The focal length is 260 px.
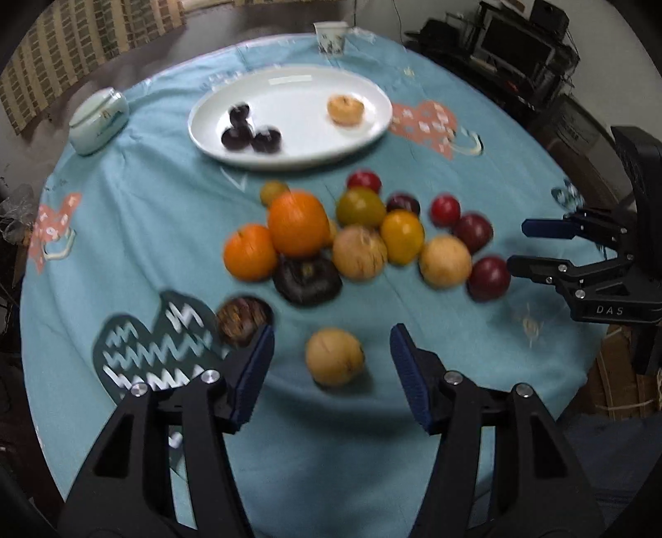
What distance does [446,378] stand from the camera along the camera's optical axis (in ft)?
0.234

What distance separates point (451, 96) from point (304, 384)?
19.29 inches

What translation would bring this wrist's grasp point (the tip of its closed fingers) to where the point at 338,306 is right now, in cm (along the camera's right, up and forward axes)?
(0.6, 0.2, 5.7)

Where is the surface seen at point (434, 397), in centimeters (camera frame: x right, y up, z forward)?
(3.2, -4.2, 6.7)

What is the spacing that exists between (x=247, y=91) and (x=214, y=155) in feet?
0.586

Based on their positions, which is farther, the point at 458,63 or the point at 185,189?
the point at 458,63

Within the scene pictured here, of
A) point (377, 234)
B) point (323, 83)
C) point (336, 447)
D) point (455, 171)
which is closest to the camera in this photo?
point (336, 447)

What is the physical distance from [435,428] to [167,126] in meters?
0.445

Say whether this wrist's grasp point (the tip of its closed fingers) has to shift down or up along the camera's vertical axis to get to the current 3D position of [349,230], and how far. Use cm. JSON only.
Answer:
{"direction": "up", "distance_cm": 5.9}

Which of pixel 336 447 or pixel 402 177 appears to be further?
pixel 402 177

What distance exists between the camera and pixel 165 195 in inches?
8.95

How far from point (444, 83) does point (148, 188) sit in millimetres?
529

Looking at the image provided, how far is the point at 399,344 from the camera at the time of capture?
0.100 meters

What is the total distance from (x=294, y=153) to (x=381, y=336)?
0.201 metres

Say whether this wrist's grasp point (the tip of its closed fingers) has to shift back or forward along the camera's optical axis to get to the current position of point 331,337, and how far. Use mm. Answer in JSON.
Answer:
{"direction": "forward", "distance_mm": 21}

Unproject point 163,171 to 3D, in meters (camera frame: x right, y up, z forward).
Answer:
(-0.200, 0.110, 0.242)

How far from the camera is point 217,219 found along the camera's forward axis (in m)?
0.217

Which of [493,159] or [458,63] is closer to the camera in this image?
[493,159]

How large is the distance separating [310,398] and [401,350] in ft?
0.298

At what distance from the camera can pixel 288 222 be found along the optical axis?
15.5 cm

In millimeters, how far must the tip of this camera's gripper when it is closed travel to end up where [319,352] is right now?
24

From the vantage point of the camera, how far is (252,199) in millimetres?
228

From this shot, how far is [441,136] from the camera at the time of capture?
298 millimetres

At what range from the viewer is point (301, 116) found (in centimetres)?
28.8

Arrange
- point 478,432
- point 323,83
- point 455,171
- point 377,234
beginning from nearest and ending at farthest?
point 478,432
point 377,234
point 455,171
point 323,83

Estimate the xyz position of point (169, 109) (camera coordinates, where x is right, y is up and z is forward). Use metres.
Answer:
(-0.277, 0.263, 0.312)

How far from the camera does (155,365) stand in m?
0.154
